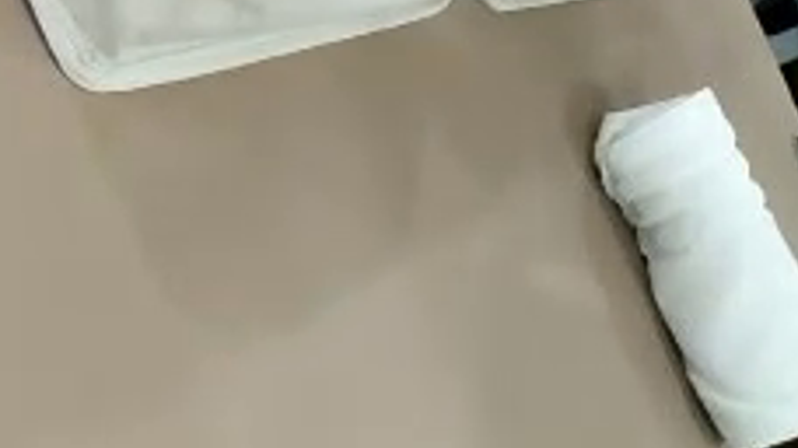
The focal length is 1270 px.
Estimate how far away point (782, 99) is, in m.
1.169
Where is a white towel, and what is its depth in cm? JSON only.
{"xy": [733, 295], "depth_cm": 71.2}
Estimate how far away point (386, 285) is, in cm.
51.1
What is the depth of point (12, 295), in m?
0.340
